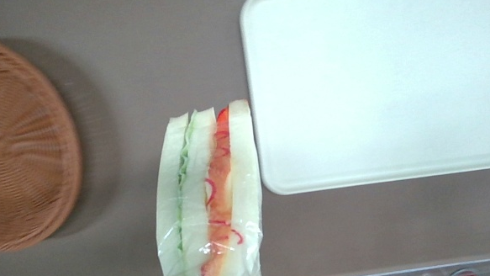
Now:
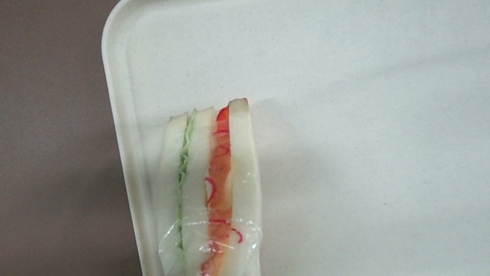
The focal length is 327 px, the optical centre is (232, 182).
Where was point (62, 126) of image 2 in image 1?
[216, 58]
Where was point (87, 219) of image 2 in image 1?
hidden
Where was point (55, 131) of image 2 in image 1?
[212, 61]
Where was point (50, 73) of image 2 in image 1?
[211, 30]
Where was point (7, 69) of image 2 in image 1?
[188, 29]
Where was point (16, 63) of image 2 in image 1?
[194, 26]
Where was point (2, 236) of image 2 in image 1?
hidden
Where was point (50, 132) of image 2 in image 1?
[209, 61]
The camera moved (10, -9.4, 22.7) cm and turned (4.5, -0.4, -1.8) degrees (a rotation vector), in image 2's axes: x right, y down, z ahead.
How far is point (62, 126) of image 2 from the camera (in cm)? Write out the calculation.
In image 1: (216, 58)
Lens distortion: small
Corrected for the turn = (216, 58) rotated by (-4.5, 0.4, 1.8) degrees = (222, 86)
Disparity in x = 222 − 62 = 160 px
Pixels from centre = 222 − 232 = -10 px
Depth = (focal length × move right − pixels from centre × move ahead) ÷ disparity = (327 × 10 − (-10) × 22.7) ÷ 160 = (3270 − (-227)) ÷ 160 = 3497 ÷ 160 = 21.9 cm
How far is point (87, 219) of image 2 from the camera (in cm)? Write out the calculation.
In image 1: hidden, so can't triangulate
Depth ≈ 22.9 cm
